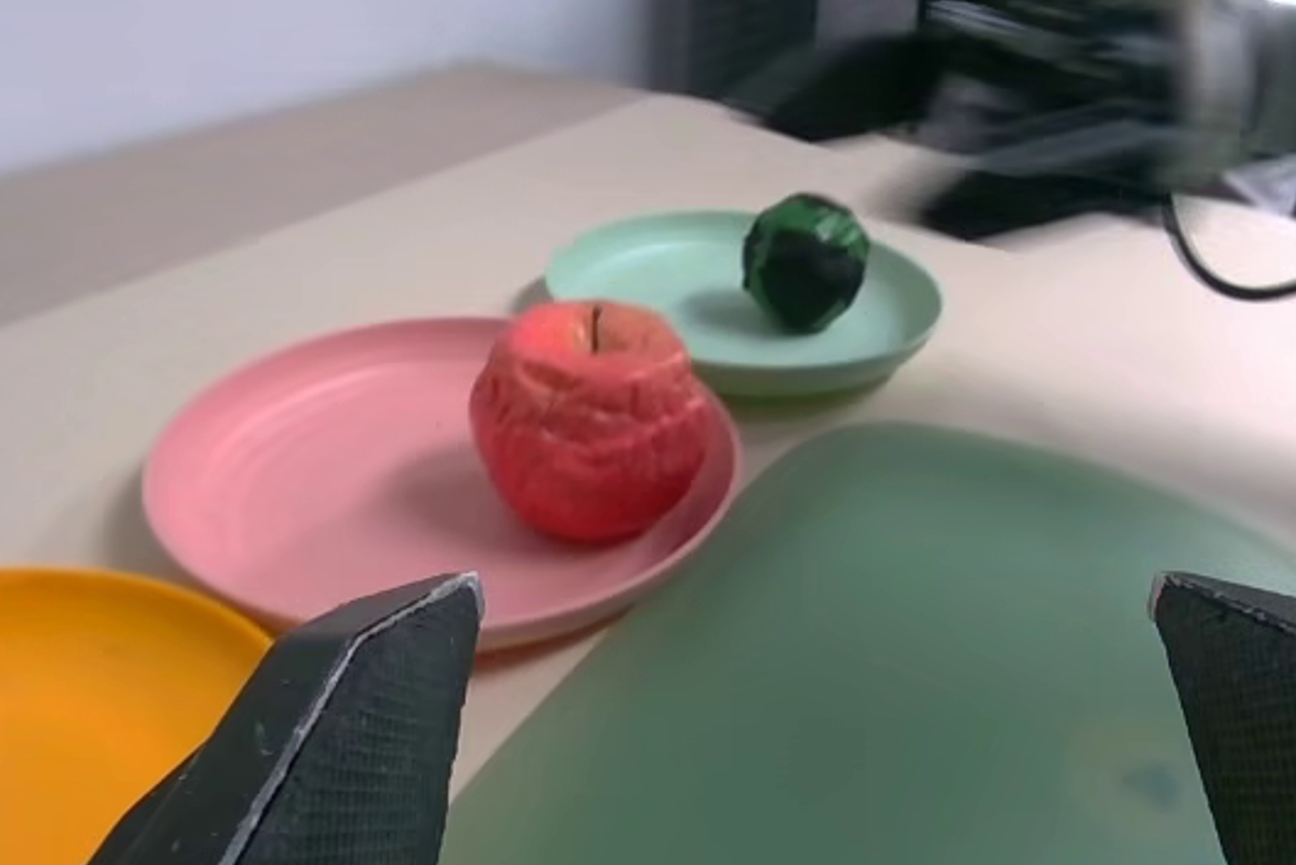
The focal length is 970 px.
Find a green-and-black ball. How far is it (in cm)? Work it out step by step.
Pixel: (804, 258)
Endpoints: (758, 301), (853, 216)
Size in pixels = √((853 - 758)² + (301 - 216)²) = 127 px
Physical size ≈ 5.8 cm
Depth = focal length × physical size / size in pixels = 970 × 5.8 / 127 = 44.3 cm
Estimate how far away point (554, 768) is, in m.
0.24
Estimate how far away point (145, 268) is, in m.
0.48
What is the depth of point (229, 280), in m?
0.47
